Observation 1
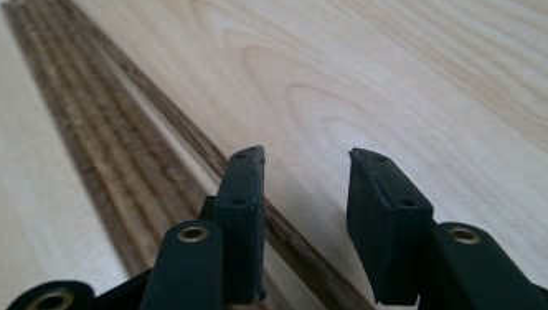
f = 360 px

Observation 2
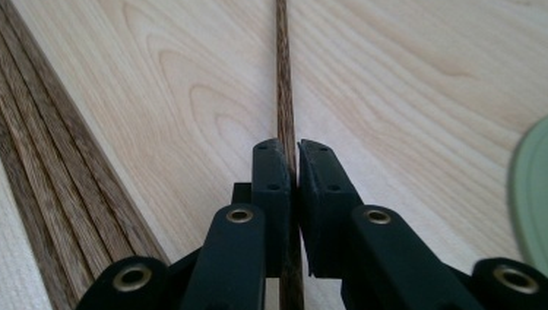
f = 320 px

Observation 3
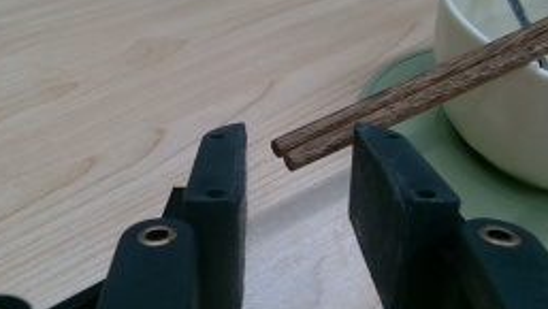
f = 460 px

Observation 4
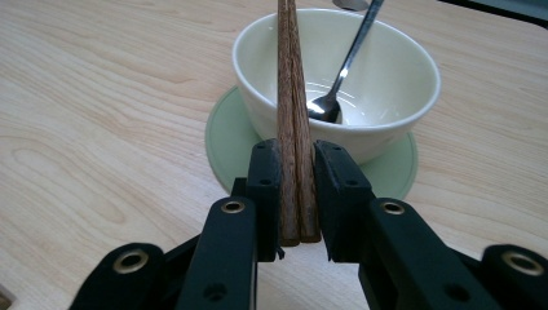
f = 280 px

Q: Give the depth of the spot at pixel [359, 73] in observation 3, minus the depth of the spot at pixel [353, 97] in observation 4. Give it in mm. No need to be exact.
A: 36 mm
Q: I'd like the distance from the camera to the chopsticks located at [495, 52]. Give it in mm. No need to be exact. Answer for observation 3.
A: 133 mm
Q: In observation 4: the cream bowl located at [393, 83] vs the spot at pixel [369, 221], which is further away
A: the cream bowl located at [393, 83]
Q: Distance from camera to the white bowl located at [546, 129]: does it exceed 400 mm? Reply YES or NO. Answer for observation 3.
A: NO
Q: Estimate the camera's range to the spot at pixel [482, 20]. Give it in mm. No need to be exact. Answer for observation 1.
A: 149 mm
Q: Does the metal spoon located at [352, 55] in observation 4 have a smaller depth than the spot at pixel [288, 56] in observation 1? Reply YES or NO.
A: NO
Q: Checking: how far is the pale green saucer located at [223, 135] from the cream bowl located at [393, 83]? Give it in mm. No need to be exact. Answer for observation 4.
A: 127 mm
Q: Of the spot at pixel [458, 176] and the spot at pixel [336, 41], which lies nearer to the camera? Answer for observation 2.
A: the spot at pixel [458, 176]
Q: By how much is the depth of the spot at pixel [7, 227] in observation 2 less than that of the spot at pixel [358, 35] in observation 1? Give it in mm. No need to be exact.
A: 42 mm
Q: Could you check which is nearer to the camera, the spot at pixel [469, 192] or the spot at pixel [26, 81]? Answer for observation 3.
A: the spot at pixel [469, 192]
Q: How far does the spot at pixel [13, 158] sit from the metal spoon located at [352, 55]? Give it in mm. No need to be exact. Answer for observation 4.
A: 243 mm
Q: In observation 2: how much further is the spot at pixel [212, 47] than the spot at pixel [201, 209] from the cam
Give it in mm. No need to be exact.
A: 47 mm
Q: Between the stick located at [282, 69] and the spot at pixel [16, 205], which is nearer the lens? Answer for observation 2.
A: the spot at pixel [16, 205]
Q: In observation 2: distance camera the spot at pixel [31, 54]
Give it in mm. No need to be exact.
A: 153 mm
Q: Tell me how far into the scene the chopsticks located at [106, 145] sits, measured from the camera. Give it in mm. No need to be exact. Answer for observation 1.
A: 138 mm
